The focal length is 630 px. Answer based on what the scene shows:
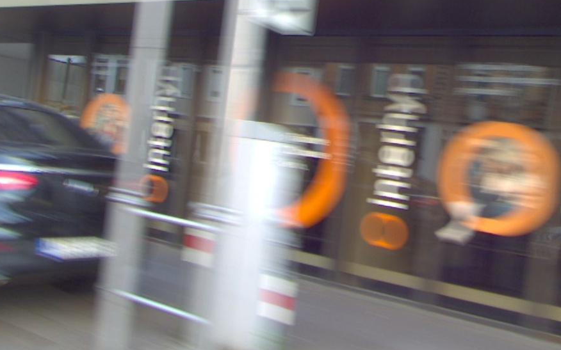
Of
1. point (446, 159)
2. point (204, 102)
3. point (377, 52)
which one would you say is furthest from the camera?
point (204, 102)

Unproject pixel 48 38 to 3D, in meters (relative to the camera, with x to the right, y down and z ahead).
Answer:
(-3.89, -2.26, 11.57)

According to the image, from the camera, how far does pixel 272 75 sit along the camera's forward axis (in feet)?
27.0

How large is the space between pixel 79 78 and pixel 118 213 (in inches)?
329

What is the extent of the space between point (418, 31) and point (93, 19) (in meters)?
4.63

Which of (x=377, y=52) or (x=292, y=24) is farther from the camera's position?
(x=377, y=52)

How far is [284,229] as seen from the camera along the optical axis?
443 centimetres

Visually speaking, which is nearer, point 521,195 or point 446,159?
point 521,195

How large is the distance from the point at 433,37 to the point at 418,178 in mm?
2449

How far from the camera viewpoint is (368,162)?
7.80 meters

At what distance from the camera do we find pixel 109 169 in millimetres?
5302

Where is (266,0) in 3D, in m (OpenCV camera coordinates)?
(-0.09, -1.21, 4.63)

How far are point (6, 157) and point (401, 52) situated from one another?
479cm

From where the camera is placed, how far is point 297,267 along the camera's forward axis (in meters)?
8.70

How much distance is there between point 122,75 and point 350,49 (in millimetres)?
6157

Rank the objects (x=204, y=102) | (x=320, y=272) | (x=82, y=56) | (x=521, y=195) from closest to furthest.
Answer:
1. (x=521, y=195)
2. (x=320, y=272)
3. (x=204, y=102)
4. (x=82, y=56)

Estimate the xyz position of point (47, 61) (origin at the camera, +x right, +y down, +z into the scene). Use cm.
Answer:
(-392, -188, 1156)

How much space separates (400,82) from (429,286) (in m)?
2.26

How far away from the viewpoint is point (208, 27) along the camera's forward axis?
28.7ft

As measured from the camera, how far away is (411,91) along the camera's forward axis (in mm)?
7067

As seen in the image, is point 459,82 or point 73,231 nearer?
point 73,231

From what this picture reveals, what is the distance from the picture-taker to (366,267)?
24.6 feet

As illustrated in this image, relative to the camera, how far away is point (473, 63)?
6.61 metres
